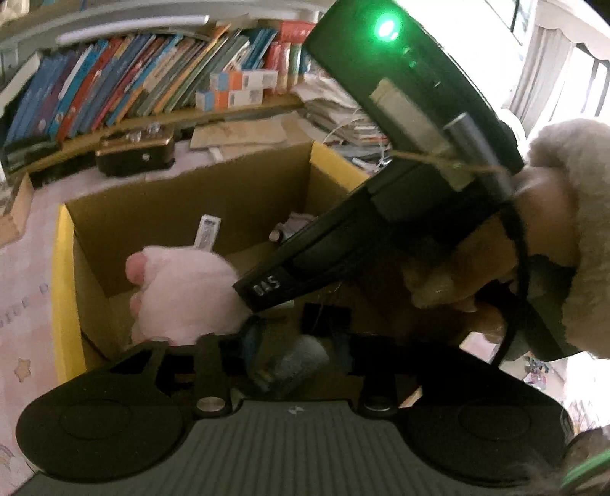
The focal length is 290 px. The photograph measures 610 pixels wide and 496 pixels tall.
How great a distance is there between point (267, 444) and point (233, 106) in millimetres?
630

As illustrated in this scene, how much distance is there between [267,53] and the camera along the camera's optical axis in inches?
21.99

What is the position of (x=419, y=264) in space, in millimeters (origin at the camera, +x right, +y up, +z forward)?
(47, -4, 100)

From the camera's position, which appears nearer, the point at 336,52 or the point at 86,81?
the point at 336,52

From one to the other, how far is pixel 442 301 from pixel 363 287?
0.566 ft

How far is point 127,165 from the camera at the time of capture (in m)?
0.38

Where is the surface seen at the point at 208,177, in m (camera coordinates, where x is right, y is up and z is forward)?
(-0.070, 0.062, 0.221)

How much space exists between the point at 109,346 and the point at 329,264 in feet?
0.61

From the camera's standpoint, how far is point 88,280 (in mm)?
184

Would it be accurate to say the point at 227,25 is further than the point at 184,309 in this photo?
Yes

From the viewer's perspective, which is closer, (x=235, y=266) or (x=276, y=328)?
(x=276, y=328)

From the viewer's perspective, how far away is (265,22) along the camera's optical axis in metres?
0.55

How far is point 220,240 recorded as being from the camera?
0.28 meters

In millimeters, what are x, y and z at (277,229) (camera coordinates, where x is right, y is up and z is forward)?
(-17, 24, 281)

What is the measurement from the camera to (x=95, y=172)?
40.0 centimetres

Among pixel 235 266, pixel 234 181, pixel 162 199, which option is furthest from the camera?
pixel 235 266

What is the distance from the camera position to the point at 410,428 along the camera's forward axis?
1.94 inches

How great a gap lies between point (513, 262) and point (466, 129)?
0.05 m

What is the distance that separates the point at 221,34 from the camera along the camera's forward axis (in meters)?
0.45

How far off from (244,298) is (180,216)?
128 mm

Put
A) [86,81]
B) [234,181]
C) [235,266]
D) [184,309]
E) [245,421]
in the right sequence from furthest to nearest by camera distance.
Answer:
[86,81], [235,266], [234,181], [184,309], [245,421]

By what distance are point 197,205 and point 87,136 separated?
0.42 m

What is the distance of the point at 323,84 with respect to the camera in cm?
56.9
